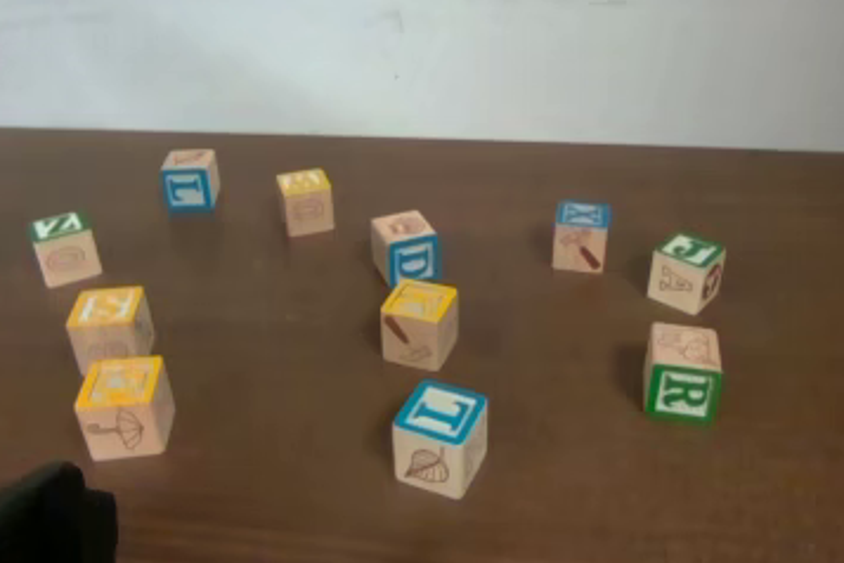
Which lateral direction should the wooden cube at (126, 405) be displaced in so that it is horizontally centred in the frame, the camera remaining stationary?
right
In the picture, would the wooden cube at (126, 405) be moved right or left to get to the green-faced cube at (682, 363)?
right
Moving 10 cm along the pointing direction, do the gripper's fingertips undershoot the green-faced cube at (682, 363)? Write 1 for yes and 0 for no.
1
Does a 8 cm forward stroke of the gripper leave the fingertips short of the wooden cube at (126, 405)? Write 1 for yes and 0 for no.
1
